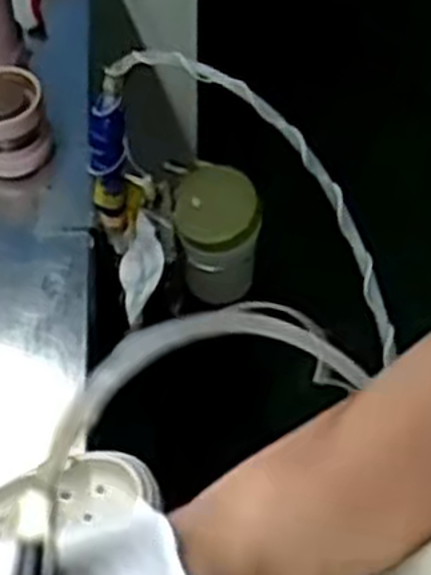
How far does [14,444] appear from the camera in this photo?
2.375 ft

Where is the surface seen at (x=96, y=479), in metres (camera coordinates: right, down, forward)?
(-0.079, 0.127, 0.677)

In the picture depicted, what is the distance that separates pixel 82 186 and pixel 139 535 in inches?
23.33

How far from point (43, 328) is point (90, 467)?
0.142 metres

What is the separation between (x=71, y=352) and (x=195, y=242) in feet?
0.586

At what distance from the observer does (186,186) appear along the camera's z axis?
2.929 feet

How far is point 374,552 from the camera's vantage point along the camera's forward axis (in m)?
0.328

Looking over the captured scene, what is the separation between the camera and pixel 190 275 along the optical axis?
0.943 m

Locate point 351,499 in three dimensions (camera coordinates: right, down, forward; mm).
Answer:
(42, 66, 324)

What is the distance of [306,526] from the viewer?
307mm

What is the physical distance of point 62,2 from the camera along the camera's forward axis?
0.989 meters

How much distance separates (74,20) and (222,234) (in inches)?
11.23

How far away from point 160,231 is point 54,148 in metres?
0.118

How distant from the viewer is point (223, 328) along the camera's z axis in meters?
0.318

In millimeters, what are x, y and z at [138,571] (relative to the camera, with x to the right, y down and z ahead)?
(-21, 76, 275)

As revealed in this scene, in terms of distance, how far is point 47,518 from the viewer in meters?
0.263

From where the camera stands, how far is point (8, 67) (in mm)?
846
